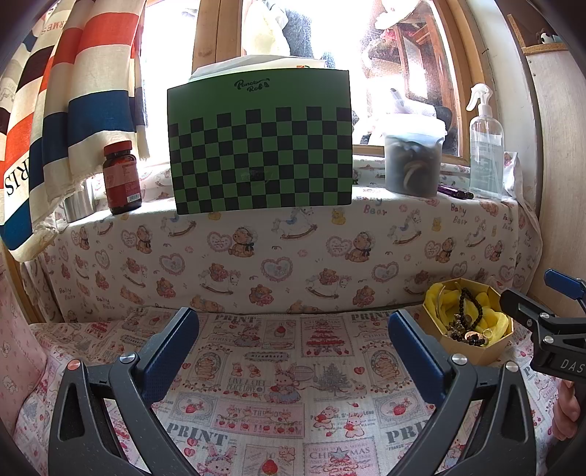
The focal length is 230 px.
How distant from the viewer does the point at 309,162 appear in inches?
7.45

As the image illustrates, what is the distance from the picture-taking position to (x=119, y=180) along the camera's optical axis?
9.12 inches

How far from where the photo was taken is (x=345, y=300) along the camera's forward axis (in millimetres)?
278

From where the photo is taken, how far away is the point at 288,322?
264 millimetres

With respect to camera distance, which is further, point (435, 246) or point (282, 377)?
point (435, 246)

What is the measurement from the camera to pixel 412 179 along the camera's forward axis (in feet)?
0.80

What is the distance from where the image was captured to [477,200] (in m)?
0.24

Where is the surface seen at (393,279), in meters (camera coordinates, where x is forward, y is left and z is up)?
(0.266, -0.131, -0.045)

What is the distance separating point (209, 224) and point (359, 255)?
17.2 centimetres

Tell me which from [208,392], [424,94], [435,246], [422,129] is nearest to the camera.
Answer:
[208,392]

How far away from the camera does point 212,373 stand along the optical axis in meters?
0.18

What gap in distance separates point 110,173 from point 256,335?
0.29 m

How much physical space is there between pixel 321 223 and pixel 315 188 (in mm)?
47

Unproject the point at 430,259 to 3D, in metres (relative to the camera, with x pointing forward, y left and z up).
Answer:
(0.256, -0.183, -0.019)

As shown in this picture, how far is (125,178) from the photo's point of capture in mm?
236

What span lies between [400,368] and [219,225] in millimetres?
239

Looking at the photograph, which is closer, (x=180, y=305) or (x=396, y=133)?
(x=396, y=133)

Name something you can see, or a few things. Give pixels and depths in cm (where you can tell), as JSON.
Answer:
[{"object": "green checkered box", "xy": [260, 147], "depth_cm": 18.2}, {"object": "striped curtain", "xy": [55, 110]}, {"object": "brown pill bottle", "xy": [121, 179], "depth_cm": 23.3}]
